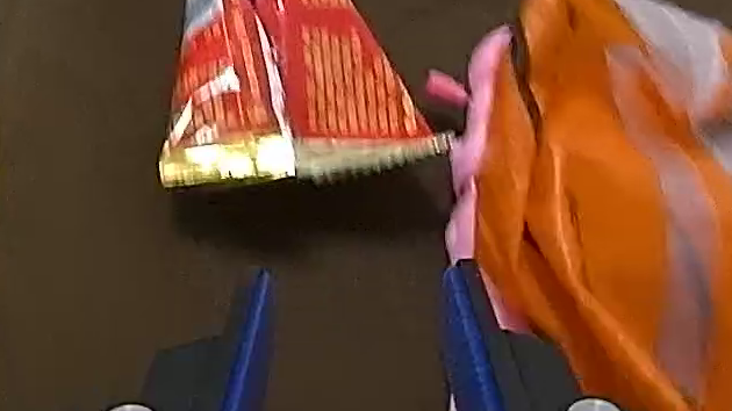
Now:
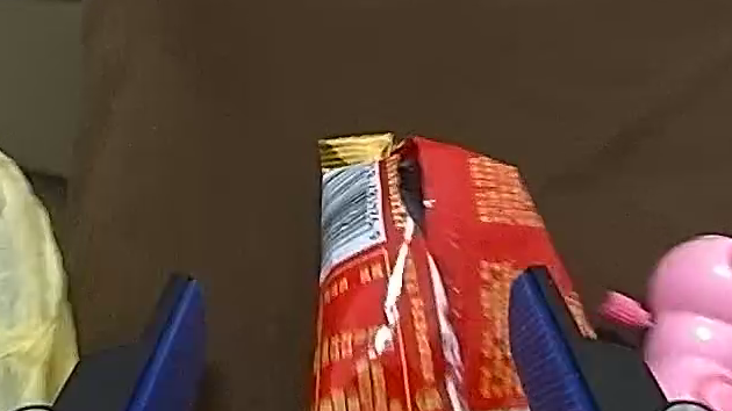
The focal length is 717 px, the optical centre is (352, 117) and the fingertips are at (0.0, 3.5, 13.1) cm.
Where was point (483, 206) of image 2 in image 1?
out of view
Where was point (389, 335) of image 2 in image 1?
[227, 73]
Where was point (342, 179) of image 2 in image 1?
out of view
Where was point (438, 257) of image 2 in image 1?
[265, 20]
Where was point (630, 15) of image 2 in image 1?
out of view
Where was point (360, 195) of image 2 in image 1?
out of view
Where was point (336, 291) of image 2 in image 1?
[188, 50]
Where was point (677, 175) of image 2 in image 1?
[508, 7]
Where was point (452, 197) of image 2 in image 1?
out of view
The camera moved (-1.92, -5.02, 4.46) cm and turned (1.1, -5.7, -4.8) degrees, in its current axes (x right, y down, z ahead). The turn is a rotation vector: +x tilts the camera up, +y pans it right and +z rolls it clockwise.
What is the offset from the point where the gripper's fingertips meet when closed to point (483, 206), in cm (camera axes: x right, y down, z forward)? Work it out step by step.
Same point in image 1: out of view, so can't triangulate
Depth by eye ≈ 14.9 cm
Right of the camera = (x − centre x) × depth ÷ focal length = (483 − 352) × 14.9 ÷ 717 = 2.7 cm
Down from the camera = (y − centre y) × depth ÷ focal length = (206 − 117) × 14.9 ÷ 717 = 1.8 cm
From the fingertips = (right, down, depth) − fingertips = (2.7, 1.8, 14.9) − (0.0, 3.5, 13.1) = (2.7, -1.7, 1.8) cm
Would closing now pinch that exact spot? no
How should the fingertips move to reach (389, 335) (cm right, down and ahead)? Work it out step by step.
Same point in image 1: (227, 73)
Lens distortion: small
Corrected for the turn = (227, 73) rotated by (-1.1, 5.7, 4.8) degrees = (303, 80)
Disparity in y = 80 − 335 = -255 px
Pixels from centre = 80 − 117 = -37 px
Depth = (focal length × move down − pixels from centre × move ahead) ÷ disparity = (717 × (-5.02) − (-37) × 4.46) ÷ (-255) = (-3599.34 − (-165.02)) ÷ (-255) = -3434.32 ÷ (-255) = 13.5 cm
Right of the camera = (x − centre x) × depth ÷ focal length = (389 − 352) × 13.5 ÷ 717 = 0.7 cm
Down from the camera = (y − centre y) × depth ÷ focal length = (335 − 117) × 13.5 ÷ 717 = 4.1 cm
From the fingertips = (right, down, depth) − fingertips = (0.7, 4.1, 13.5) − (0.0, 3.5, 13.1) = (0.7, 0.6, 0.4) cm
Would closing now pinch that exact spot? yes
